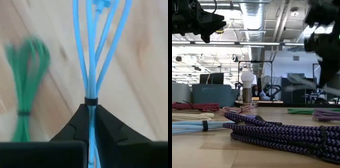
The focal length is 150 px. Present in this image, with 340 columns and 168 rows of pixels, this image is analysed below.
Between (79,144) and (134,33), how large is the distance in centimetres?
18.4

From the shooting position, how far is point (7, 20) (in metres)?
0.170

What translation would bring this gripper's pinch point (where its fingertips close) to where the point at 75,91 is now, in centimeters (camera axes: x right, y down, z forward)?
(-1.6, -1.1, 6.6)

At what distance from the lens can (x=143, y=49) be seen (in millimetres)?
191

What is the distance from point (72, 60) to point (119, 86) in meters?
0.063

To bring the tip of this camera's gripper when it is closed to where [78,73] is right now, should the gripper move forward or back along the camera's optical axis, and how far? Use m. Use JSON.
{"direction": "forward", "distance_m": 0.068}

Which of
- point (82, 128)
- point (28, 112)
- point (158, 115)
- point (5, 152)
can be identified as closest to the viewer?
point (5, 152)

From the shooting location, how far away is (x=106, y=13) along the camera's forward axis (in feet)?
0.613

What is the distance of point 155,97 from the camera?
18.9 centimetres

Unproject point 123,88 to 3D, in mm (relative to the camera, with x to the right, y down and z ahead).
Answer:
(47, 5, 184)

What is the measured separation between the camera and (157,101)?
18.9 centimetres

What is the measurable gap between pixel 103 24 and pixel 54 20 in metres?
0.059

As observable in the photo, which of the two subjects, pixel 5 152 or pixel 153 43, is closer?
pixel 5 152

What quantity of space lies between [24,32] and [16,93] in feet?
0.233

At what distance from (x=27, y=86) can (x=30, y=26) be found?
2.74 inches

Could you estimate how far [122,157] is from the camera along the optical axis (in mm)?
54

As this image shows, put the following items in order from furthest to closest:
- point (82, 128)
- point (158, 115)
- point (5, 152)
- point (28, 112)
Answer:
1. point (158, 115)
2. point (28, 112)
3. point (82, 128)
4. point (5, 152)

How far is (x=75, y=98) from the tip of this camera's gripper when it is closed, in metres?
0.068

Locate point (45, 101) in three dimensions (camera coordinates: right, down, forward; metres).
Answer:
(-0.043, 0.020, 0.171)

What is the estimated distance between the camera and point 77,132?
0.066 m

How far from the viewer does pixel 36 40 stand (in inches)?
6.72

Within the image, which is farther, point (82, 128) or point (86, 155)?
point (82, 128)

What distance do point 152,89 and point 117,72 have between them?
4.7cm

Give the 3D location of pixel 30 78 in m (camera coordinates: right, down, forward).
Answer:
(-0.060, -0.006, 0.167)

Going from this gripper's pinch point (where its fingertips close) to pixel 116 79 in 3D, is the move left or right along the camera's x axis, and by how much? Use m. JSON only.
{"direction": "right", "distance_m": 0.034}

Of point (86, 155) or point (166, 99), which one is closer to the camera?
point (86, 155)

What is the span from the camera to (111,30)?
0.613 feet
